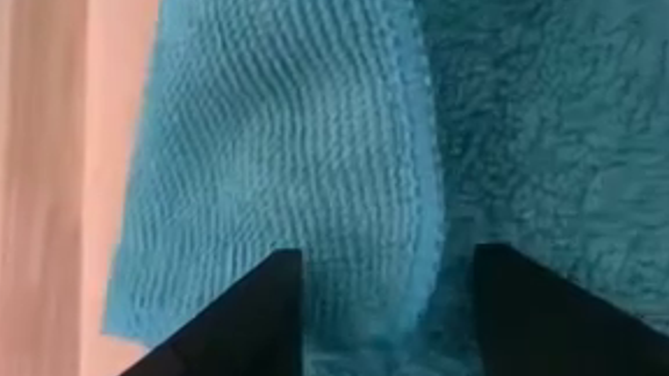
the surface at column 537, row 56 z distance from camera: 4 inches
camera-to-surface at column 147, row 175 distance: 5 inches
depth of the surface at column 426, row 98: 4 inches
range to the surface at column 103, row 344: 6 inches
depth to the surface at column 298, row 89: 5 inches
the surface at column 556, row 49 z-depth: 4 inches
the surface at column 556, row 49 distance from the surface at column 210, row 135: 2 inches
the surface at column 210, row 135 depth estimate: 5 inches
